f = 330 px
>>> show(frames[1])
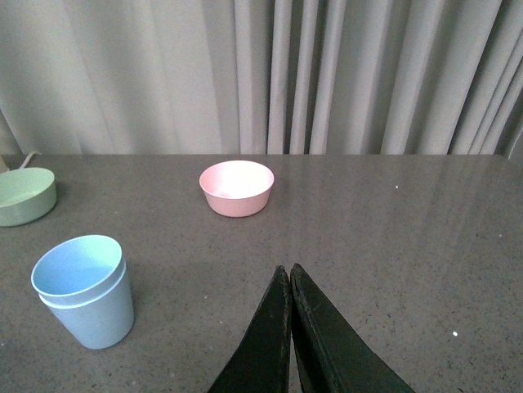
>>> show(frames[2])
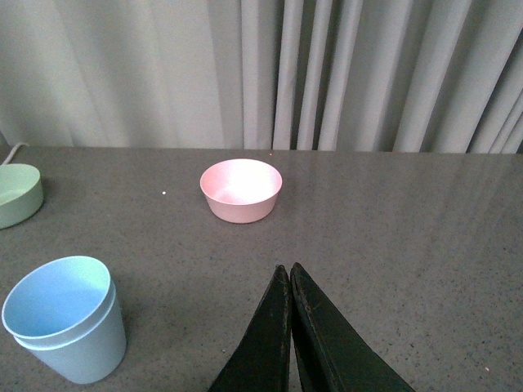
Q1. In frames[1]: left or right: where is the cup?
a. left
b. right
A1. a

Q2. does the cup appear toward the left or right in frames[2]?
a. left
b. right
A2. a

